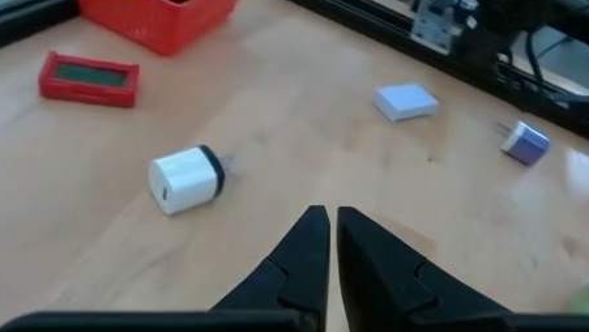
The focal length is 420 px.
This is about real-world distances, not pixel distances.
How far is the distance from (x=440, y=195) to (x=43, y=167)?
282mm

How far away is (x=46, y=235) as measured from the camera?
217 millimetres

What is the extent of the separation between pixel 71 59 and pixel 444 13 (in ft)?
1.660

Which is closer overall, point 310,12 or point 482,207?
point 482,207

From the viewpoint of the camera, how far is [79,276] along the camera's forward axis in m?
0.208

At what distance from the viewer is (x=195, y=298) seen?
0.219 metres

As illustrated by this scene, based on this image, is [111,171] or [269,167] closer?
[111,171]

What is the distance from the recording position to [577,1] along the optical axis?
76.0cm

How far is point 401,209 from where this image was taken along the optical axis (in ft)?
1.032

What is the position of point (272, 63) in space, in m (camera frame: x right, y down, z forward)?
(-0.022, -0.099, 0.404)

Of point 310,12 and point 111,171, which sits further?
point 310,12

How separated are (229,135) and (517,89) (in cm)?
37.1

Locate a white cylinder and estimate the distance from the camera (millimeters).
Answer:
(187,179), 236 millimeters

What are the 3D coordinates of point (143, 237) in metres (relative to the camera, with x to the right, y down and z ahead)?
(-0.083, 0.039, 0.234)

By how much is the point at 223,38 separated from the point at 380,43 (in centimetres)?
20.5

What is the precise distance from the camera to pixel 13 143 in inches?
9.82

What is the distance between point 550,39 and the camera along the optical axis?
79.0cm

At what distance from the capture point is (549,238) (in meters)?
0.345
